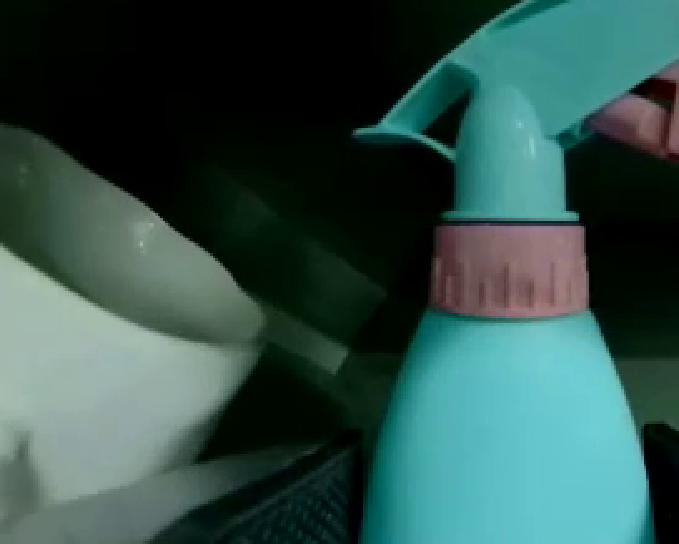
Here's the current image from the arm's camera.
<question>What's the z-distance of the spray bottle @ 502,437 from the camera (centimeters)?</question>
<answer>5.3 centimeters</answer>
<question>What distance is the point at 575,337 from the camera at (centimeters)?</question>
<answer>5.7 centimeters</answer>
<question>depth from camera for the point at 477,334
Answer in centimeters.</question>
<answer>6.2 centimeters</answer>
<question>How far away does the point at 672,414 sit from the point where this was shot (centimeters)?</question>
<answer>11.8 centimeters</answer>
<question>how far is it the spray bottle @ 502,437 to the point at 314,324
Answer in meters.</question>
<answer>0.347 meters</answer>
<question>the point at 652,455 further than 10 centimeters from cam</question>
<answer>no</answer>
